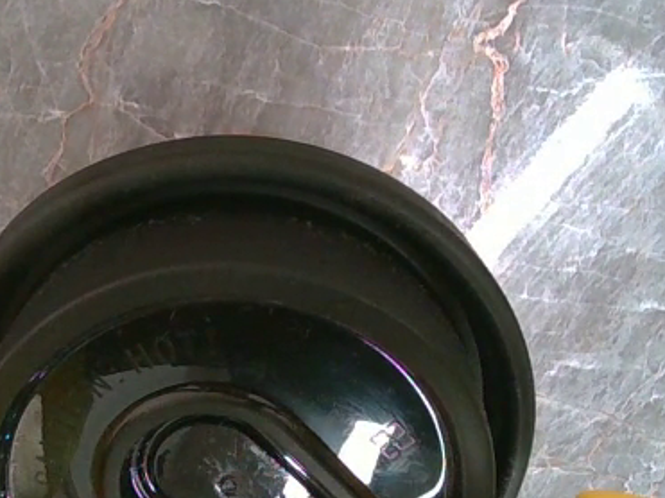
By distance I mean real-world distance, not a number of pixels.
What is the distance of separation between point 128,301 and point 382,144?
0.12 m

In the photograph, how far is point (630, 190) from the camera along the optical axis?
196 mm

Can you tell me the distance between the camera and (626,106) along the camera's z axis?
18.8 centimetres

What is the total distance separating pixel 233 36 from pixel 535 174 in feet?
0.28

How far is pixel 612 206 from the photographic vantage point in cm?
19.7

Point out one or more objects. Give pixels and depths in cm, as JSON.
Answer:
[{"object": "takeout coffee", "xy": [233, 437], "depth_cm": 9.4}]

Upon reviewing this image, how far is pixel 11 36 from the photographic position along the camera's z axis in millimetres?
166

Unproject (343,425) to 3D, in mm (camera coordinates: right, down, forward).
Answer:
(1, 23, 93)

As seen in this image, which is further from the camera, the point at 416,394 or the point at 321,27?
the point at 321,27

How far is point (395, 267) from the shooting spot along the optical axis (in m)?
0.10

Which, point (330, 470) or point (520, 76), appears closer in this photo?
point (330, 470)

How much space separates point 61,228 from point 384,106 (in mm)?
107

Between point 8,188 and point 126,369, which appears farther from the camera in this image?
point 8,188

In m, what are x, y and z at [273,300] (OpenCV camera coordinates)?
(-0.007, 0.006, 0.082)

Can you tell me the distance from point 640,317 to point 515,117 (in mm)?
72

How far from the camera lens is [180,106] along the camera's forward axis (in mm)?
176

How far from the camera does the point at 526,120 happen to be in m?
0.19

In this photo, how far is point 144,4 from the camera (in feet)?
0.55
